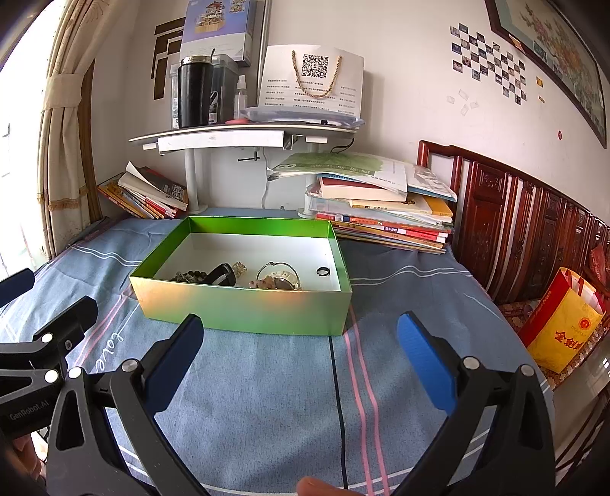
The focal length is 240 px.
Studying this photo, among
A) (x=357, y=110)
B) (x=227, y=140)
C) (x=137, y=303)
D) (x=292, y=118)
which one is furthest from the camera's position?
(x=357, y=110)

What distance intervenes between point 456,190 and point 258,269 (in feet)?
2.232

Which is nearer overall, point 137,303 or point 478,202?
point 137,303

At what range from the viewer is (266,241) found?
0.437 metres

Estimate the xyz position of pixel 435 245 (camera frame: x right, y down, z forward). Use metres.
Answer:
(0.296, -0.006, 0.458)

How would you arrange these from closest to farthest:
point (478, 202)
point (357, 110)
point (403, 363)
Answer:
point (403, 363)
point (357, 110)
point (478, 202)

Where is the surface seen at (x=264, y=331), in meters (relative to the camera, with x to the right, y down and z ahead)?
(-0.046, 0.103, 0.275)

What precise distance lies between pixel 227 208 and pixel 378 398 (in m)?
0.641

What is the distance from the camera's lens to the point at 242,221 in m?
0.419

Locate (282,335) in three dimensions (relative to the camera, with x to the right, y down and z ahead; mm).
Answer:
(-24, 110, 279)

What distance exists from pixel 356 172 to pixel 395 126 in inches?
13.67

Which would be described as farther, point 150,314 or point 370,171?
point 370,171

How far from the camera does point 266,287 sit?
1.055 feet

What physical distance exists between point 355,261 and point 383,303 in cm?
11.5

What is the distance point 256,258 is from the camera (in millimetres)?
429

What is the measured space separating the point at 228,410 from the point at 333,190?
38.4 cm

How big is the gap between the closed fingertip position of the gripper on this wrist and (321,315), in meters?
0.140

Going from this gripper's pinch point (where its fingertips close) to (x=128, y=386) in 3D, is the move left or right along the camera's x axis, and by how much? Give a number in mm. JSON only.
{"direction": "left", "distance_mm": 56}

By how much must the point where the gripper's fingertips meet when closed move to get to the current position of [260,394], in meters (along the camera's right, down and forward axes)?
(-0.044, 0.114, 0.075)

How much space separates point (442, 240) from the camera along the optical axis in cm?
45.4

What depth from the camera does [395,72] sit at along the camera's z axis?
509 mm

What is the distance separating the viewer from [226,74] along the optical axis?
41.4 cm

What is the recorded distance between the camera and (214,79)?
0.403 m

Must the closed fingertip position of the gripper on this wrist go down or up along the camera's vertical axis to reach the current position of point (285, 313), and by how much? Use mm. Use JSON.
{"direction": "down", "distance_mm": 38}

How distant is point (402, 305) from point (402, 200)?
0.702 feet

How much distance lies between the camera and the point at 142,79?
49.4 cm

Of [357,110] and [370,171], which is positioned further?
[357,110]
